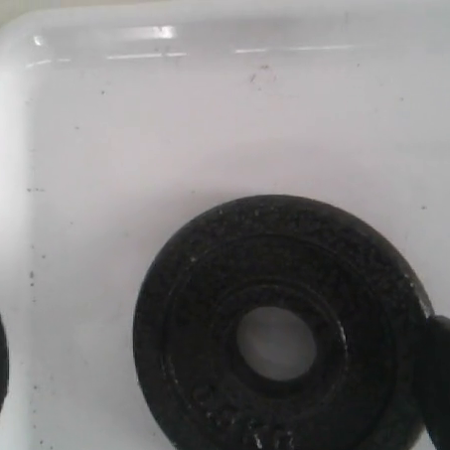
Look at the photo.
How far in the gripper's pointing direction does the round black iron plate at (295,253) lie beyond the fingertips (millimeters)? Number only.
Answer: 25
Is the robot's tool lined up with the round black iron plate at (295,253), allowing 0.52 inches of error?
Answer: No.
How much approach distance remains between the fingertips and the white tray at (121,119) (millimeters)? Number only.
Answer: 67
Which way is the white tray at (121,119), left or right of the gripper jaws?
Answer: left
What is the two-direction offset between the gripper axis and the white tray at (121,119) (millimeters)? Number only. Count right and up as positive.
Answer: (-31, 44)
